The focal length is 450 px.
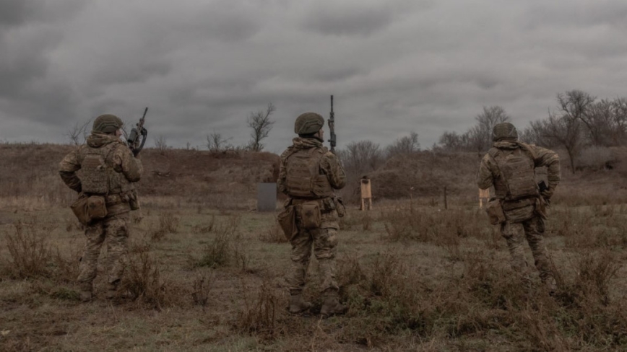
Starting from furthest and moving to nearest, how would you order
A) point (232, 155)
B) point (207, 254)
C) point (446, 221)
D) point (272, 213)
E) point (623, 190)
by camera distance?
point (232, 155), point (623, 190), point (272, 213), point (446, 221), point (207, 254)

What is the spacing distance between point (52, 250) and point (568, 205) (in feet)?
60.8

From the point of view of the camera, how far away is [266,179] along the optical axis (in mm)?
35688

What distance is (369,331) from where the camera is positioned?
409 centimetres

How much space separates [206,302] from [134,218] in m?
9.28

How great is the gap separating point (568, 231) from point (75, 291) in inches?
375

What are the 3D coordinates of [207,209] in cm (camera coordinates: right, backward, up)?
(-476, -2039, -151)

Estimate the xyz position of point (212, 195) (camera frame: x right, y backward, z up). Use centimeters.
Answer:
(-694, -3125, -137)

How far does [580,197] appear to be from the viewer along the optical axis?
21172 millimetres

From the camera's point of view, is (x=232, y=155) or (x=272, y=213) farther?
(x=232, y=155)

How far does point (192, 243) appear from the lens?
9.59 meters

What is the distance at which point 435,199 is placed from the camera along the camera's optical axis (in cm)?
2644

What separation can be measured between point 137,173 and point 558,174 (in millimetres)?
4994

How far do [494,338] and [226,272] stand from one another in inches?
162

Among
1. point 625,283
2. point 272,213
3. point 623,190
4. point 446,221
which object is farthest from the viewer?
point 623,190

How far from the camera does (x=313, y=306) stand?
4.99 meters

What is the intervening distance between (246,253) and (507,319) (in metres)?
5.14

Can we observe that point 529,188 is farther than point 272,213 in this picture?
No

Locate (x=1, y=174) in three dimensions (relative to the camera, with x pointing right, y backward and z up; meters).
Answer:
(-23.38, -33.94, 0.08)

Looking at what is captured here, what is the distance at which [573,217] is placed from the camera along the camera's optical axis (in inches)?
485

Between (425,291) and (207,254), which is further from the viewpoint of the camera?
(207,254)

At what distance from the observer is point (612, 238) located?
871 cm

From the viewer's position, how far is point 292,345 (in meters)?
3.79
